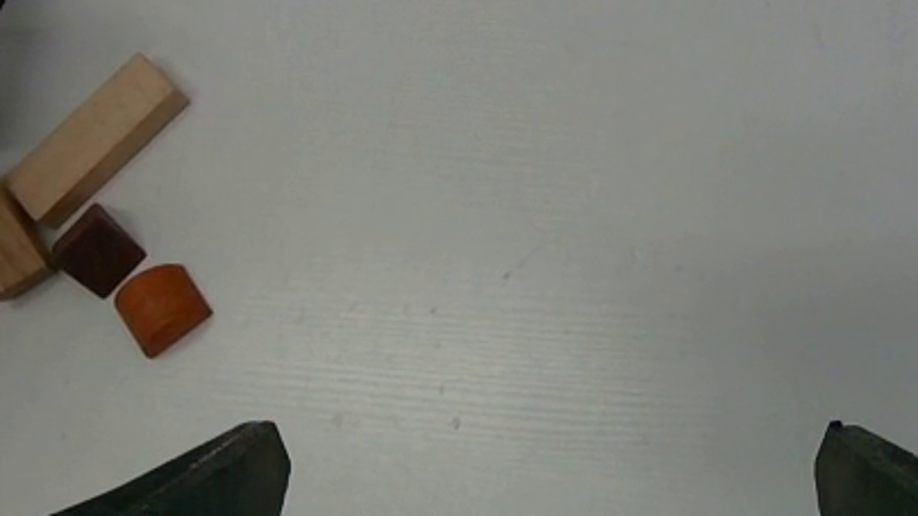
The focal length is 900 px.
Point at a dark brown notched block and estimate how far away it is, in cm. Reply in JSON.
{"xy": [94, 253], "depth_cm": 40.7}
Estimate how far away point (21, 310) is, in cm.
41.7
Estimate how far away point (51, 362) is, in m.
0.41
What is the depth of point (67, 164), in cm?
41.3
